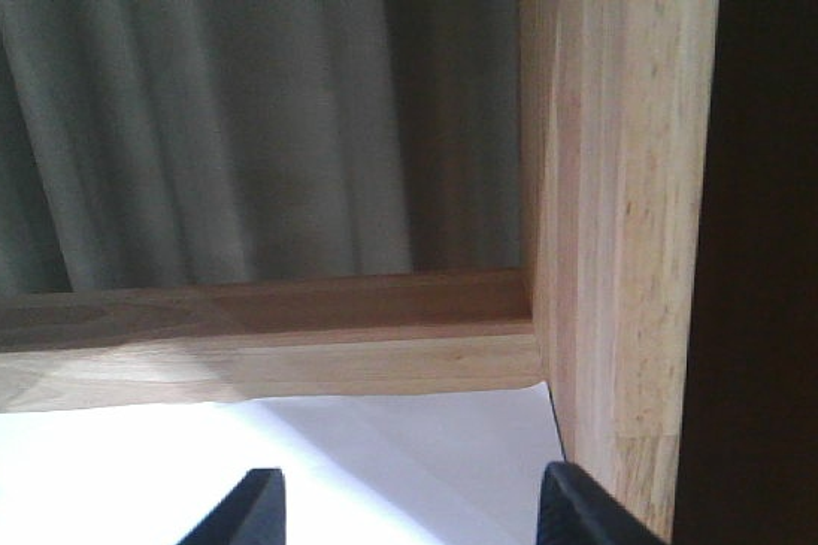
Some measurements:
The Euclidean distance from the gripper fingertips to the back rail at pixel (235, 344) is 11.2in.
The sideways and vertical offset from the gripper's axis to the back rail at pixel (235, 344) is 3.5in left and 2.9in down.
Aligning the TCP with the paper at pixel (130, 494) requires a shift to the left.
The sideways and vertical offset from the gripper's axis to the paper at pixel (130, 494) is 4.1in left and 3.5in down.
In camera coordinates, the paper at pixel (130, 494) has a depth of 11.2in.
